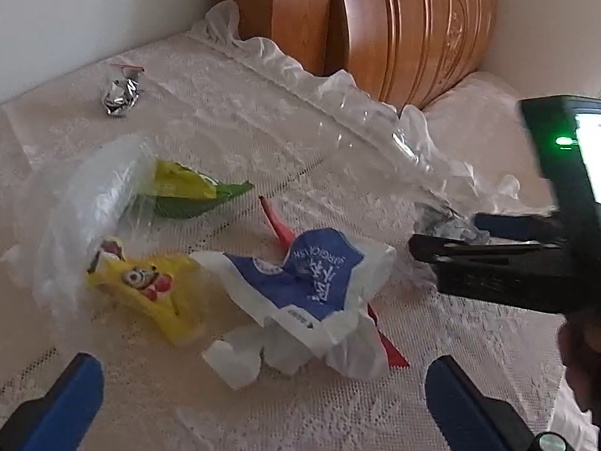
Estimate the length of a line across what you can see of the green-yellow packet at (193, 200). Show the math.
Real span ≈ 3.4 cm
Endpoints: (188, 218), (201, 173)
Span in pixels = √((201 − 188)² + (218 − 173)²) = 47 px
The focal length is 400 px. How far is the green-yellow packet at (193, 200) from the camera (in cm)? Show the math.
Distance = focal length × real span / span in pixels = 400 × 3.4 / 47 = 28.9 cm
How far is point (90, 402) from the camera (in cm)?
9.8
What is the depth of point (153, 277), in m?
0.21
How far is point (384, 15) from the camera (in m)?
0.59
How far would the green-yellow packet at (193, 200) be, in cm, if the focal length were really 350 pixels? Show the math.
Distance = focal length × real span / span in pixels = 350 × 3.4 / 47 = 25.3 cm
